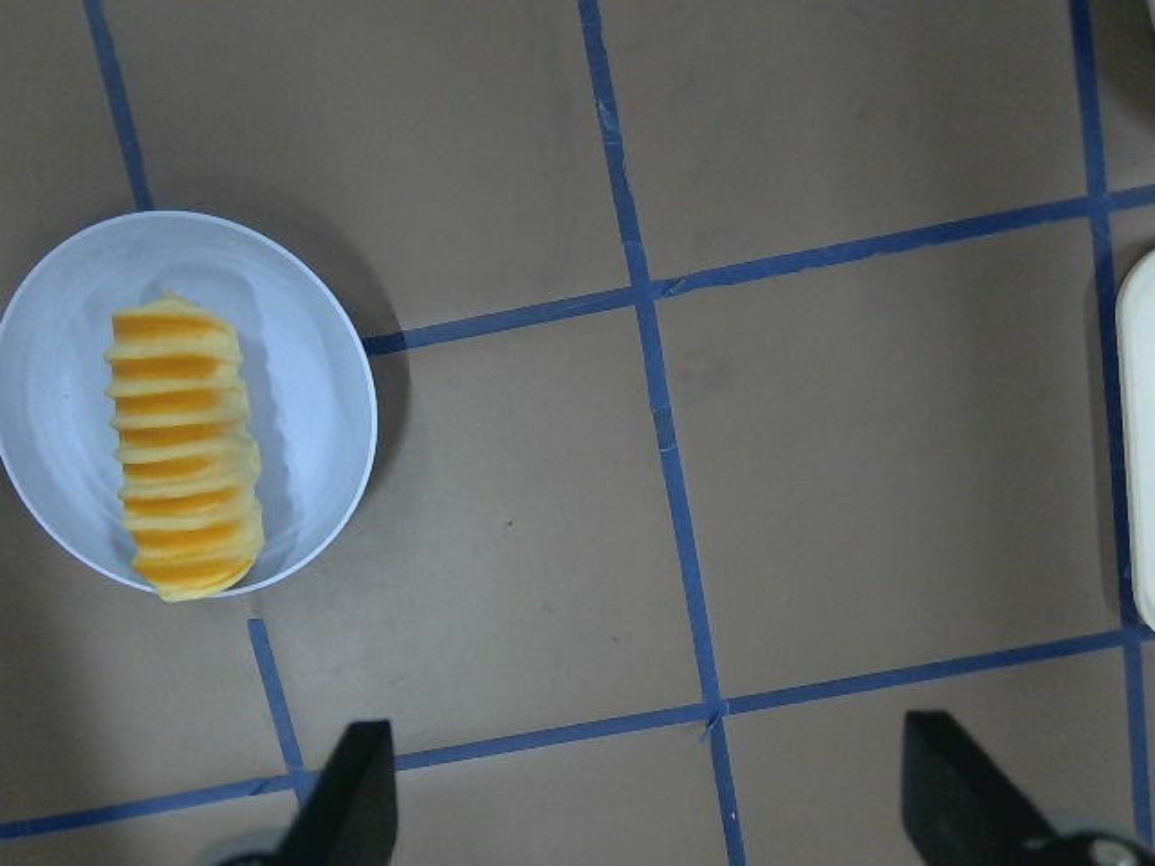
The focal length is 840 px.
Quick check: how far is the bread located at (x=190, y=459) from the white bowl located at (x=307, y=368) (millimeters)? 75 millimeters
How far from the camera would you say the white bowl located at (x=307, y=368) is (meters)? 0.45 meters
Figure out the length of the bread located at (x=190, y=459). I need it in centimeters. 15 centimeters
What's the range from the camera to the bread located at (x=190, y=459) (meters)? 0.41 meters
